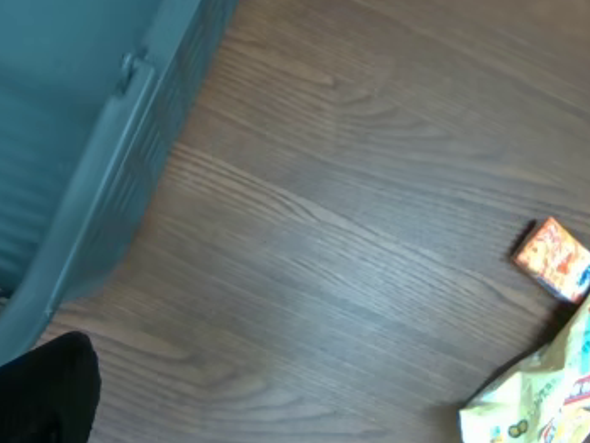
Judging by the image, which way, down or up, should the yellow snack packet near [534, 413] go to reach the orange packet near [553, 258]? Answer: Up
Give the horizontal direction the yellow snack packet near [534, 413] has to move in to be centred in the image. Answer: Left
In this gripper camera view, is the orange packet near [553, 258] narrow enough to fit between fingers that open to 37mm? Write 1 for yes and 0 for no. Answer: 0
